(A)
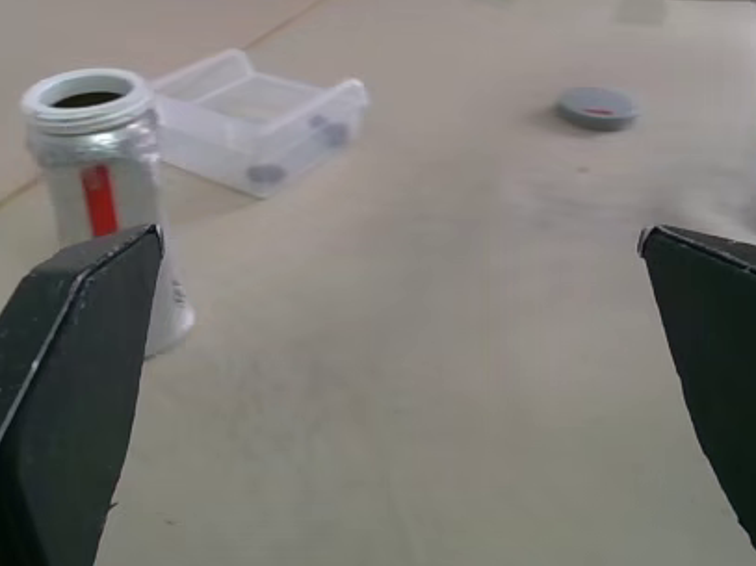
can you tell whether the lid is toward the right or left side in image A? left
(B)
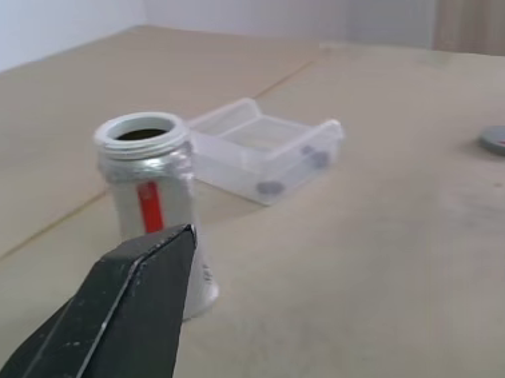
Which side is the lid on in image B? left
